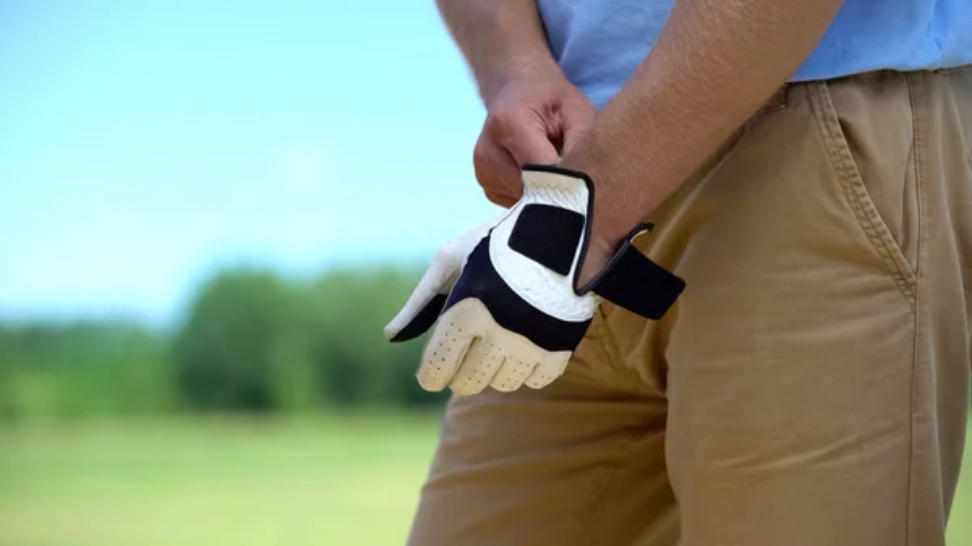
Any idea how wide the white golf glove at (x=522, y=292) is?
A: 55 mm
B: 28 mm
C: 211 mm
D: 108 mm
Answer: D: 108 mm
